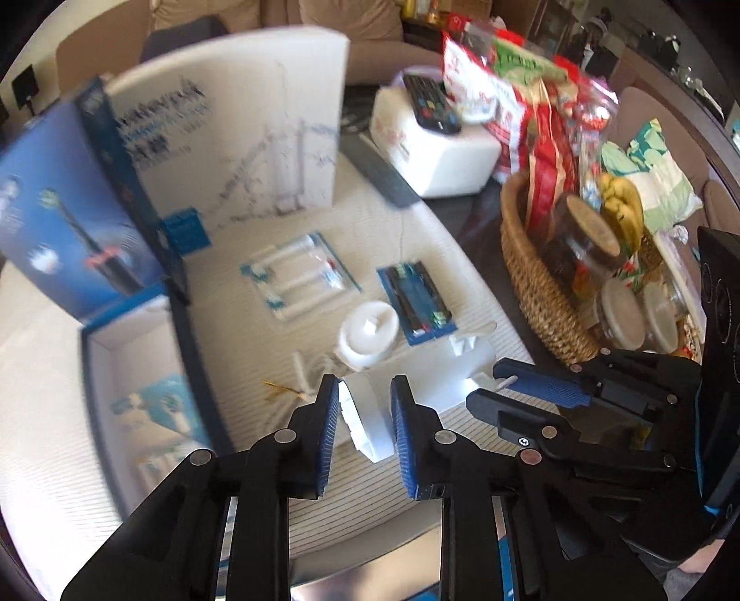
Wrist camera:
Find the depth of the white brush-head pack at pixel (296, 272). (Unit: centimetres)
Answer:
26.8 cm
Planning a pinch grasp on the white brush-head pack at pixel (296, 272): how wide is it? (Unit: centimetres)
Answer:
8.7 cm
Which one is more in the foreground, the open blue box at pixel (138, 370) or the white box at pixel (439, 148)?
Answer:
the open blue box
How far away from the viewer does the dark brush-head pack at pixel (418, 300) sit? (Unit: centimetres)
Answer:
26.6 cm
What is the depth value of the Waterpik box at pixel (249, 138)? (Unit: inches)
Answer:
7.6 in
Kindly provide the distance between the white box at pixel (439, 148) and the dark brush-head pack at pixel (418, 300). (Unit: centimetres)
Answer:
17.3 cm
